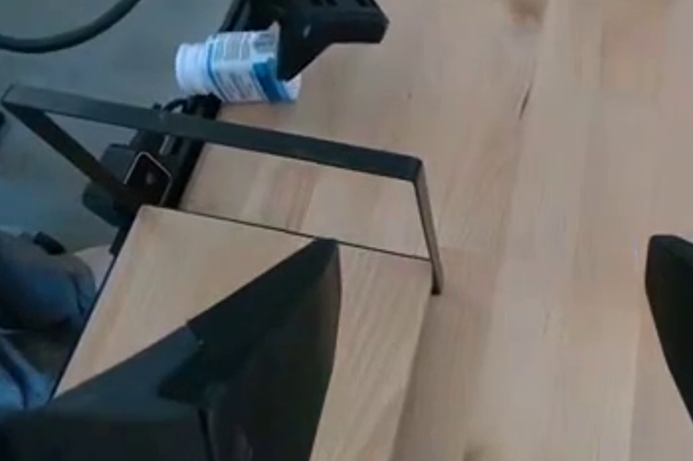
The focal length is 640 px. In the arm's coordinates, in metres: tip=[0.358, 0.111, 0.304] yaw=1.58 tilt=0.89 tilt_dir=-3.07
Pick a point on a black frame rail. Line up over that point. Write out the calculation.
Black frame rail: at (32, 103)
Spot straight below the gripper: (500, 449)
Gap right in the picture ≈ -0.209 m
Gap up in the picture ≈ 0.128 m
Picture right, in the arm's axes = (cos(yaw), sin(yaw)) = (cos(1.58), sin(1.58)) = (-0.009, 1.000)
Picture up, in the arm's axes = (-sin(yaw), cos(yaw)) = (-1.000, -0.009)
Move = gap right * picture right + gap up * picture up = -0.209 * (-0.009, 1.000) + 0.128 * (-1.000, -0.009) = (-0.126, -0.210) m
Target = tip + move = (0.358, 0.111) + (-0.126, -0.210) = (0.232, -0.099) m
Length of the move = sqrt((-0.126)^2 + (-0.210)^2) = 0.245 m
Already lined up (within 0.02 m)? 0.245 >= 0.02, so no
